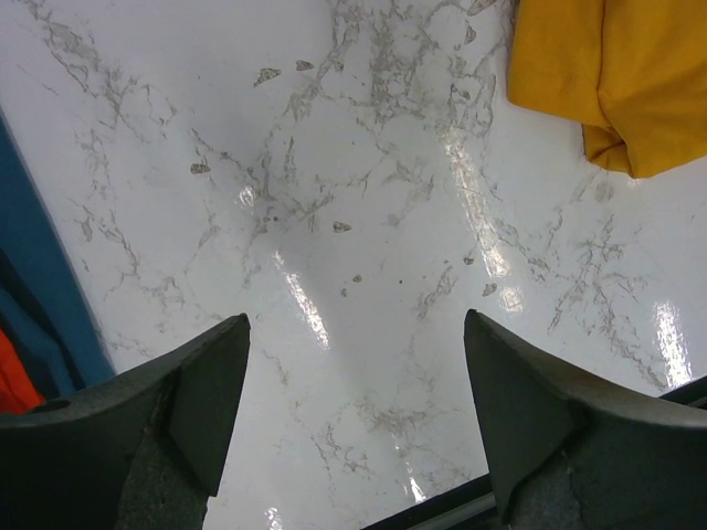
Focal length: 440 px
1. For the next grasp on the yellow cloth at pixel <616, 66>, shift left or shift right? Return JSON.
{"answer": "right"}
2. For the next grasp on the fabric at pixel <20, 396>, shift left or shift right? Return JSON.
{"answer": "left"}
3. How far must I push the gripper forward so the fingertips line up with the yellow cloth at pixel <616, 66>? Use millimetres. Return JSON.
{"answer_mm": 139}
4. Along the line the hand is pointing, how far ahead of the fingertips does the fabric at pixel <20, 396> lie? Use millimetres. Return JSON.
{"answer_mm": 13}
